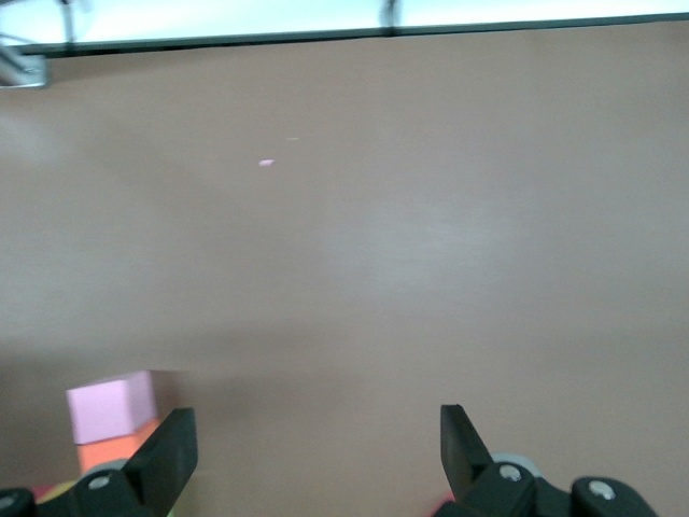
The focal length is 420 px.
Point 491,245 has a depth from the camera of 0.543 m.
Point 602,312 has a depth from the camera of 0.543 m.
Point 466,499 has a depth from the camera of 0.092 m.
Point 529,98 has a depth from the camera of 0.555 m.
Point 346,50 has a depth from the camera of 0.550 m.
